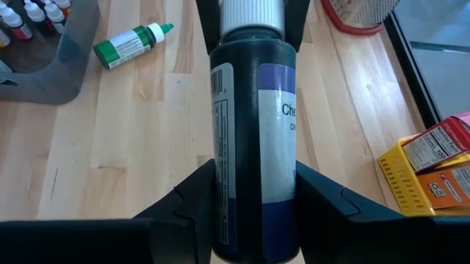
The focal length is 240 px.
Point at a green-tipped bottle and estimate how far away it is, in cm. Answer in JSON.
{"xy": [116, 50], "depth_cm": 32.4}
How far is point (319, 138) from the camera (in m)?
0.369
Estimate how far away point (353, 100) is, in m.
0.412
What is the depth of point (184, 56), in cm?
37.7
